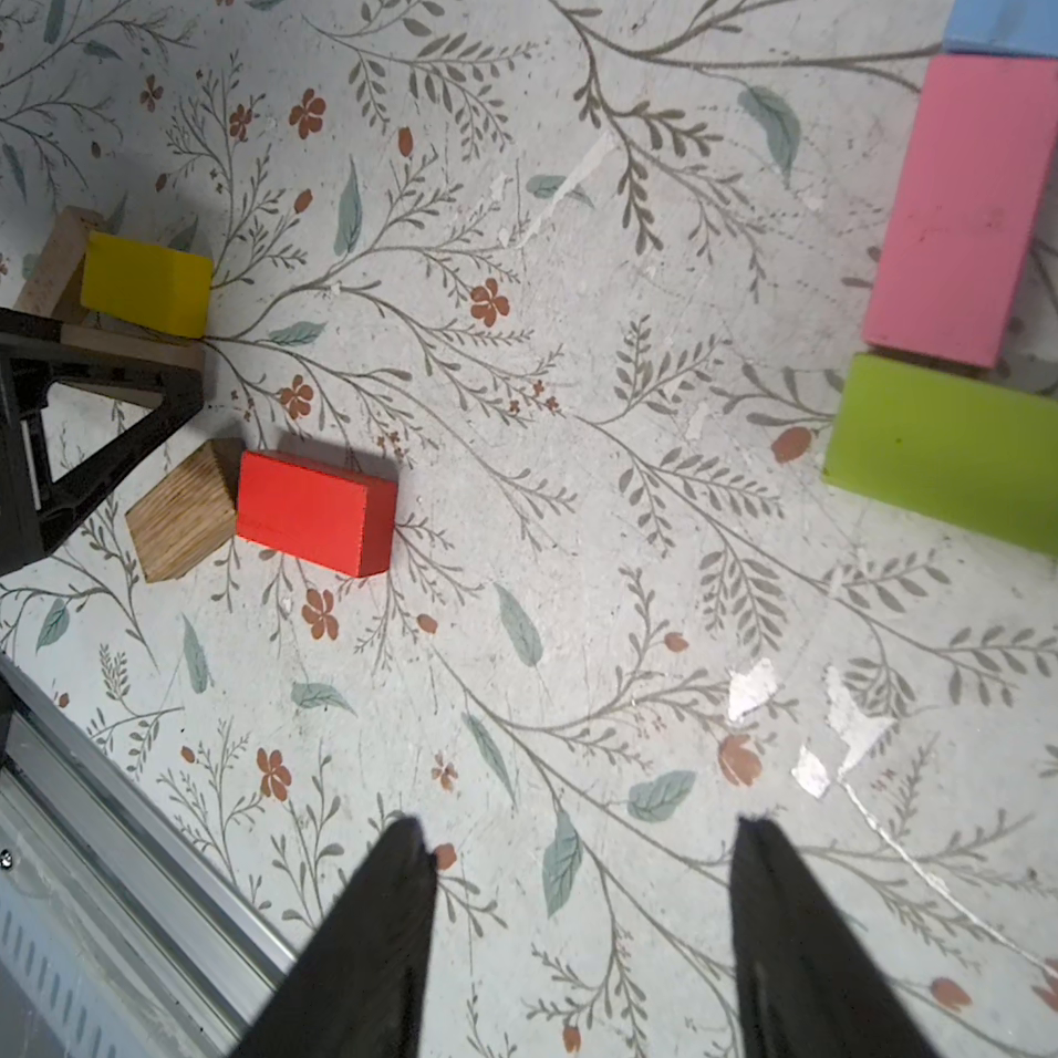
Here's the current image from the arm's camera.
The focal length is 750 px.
**Question:** Test: the red block at (313, 511) width greater than 1 centimetre?
**Answer:** Yes.

**Question:** Is the wooden block at (992, 101) nearer to the camera than the yellow block at (144, 280), or the other way round?
**Answer:** The wooden block.

**Question:** Would you mind estimating how wide the yellow block at (144, 280) is (cm)?
**Answer:** 2.9 centimetres.

**Question:** The wood block at (1014, 465) or the red block at (313, 511): which one is farther away from the camera?
**Answer:** The red block.

**Question:** How far is the wood block at (1014, 465) from the wooden block at (992, 101) (cm)?
**Answer:** 7.3 centimetres.

